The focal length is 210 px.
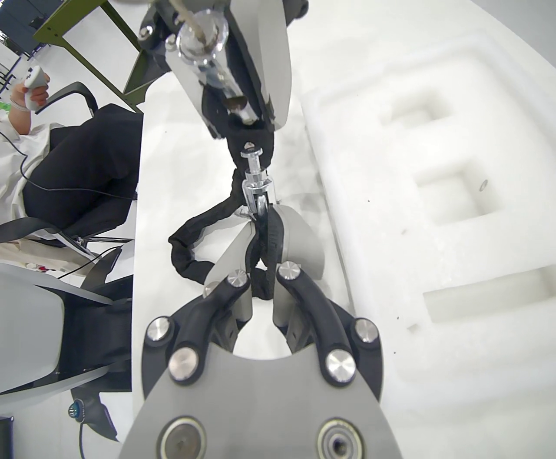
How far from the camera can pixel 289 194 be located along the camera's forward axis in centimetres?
25.8

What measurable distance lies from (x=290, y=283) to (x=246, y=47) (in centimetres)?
8.6

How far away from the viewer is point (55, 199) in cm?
54.2

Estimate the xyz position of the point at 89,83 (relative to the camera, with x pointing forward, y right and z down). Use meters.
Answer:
(2.287, -2.122, -1.668)

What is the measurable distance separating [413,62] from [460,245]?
0.197 m

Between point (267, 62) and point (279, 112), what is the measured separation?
0.75 inches

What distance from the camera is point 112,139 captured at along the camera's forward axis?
1.609ft

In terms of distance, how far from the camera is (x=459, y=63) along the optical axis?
0.186 metres

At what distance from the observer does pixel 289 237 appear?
0.337ft

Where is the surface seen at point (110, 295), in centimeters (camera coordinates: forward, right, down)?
(65.9, -51.7, 23.5)

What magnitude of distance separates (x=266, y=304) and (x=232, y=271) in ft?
0.507

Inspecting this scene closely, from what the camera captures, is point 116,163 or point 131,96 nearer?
point 116,163

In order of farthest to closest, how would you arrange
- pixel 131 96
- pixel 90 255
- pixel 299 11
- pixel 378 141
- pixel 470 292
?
1. pixel 131 96
2. pixel 90 255
3. pixel 378 141
4. pixel 470 292
5. pixel 299 11

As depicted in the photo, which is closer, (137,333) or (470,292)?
(470,292)

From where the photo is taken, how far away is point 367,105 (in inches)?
8.43

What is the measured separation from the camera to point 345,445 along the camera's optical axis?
43 mm

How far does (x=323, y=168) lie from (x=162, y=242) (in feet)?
0.848

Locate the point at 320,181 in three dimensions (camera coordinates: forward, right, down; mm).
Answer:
(246, 61, -50)

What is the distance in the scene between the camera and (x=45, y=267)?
27.69 inches

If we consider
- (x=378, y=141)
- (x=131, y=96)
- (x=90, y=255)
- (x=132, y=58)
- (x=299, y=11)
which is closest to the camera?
(x=299, y=11)

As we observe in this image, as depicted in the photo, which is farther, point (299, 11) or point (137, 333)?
point (137, 333)

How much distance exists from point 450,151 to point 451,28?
0.214 m

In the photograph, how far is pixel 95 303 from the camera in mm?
592
